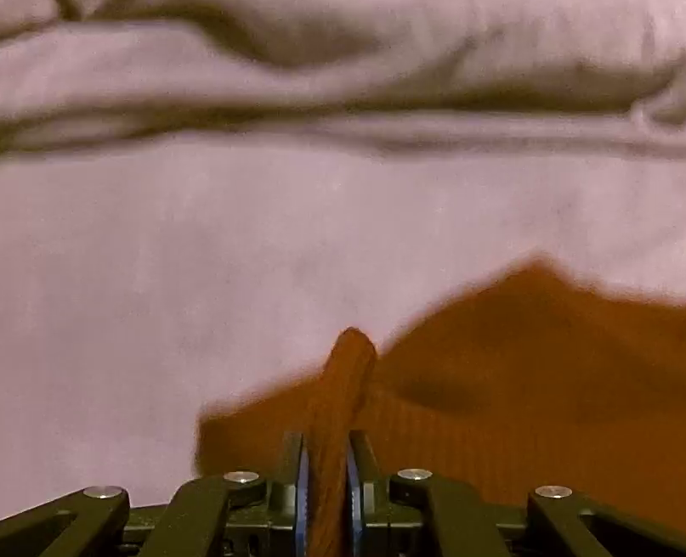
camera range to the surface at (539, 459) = 19 centimeters
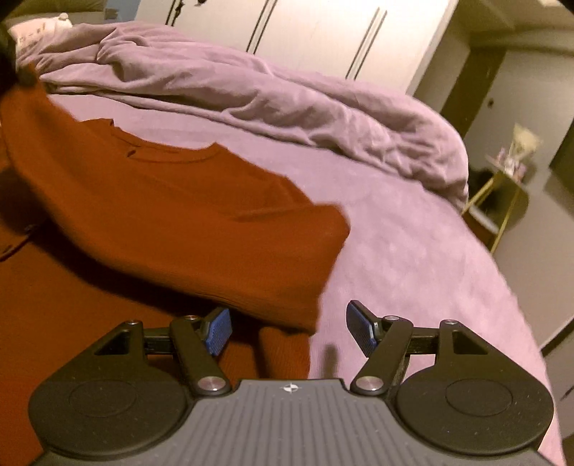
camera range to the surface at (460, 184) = 58 centimeters
